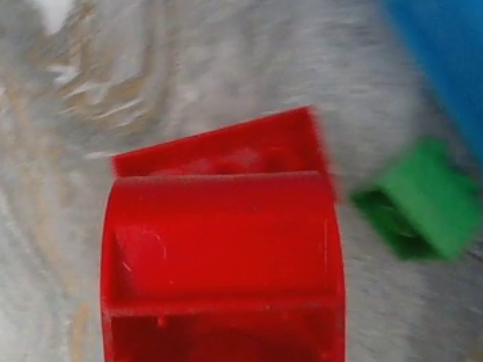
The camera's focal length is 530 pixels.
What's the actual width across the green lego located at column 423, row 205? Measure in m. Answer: 0.033 m.
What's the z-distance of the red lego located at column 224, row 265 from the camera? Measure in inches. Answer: 2.7 in.
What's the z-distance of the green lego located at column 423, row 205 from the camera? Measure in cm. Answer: 15.8 cm.
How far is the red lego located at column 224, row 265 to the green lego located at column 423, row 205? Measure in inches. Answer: 4.3 in.
